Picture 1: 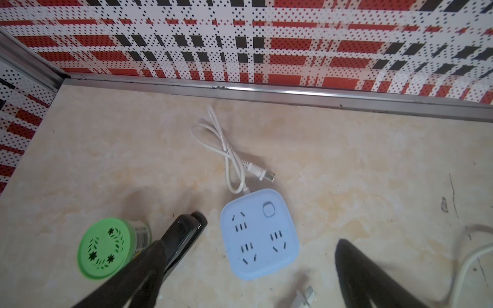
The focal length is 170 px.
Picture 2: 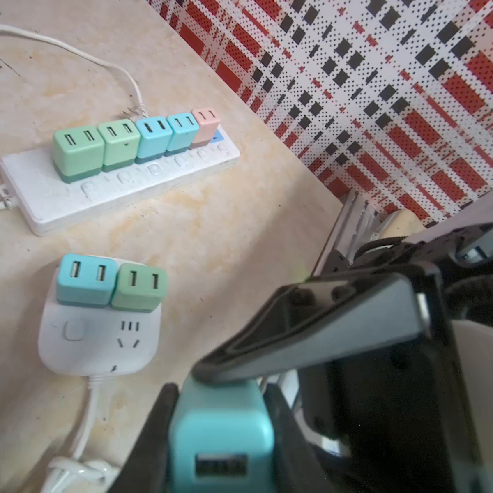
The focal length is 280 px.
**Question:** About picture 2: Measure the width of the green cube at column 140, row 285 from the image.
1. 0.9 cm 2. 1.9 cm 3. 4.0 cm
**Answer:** 3

